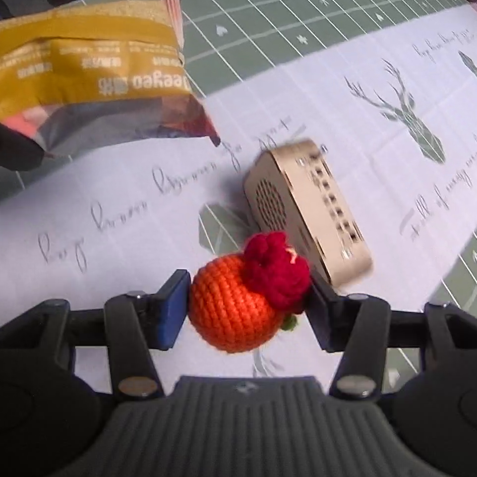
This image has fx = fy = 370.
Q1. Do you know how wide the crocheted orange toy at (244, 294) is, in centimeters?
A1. 4.6 cm

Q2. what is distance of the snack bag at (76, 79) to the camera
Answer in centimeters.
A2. 12.0 cm

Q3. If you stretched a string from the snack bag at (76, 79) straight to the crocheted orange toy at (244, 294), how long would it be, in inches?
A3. 3.8 in

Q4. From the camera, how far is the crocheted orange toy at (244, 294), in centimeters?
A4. 12.5 cm

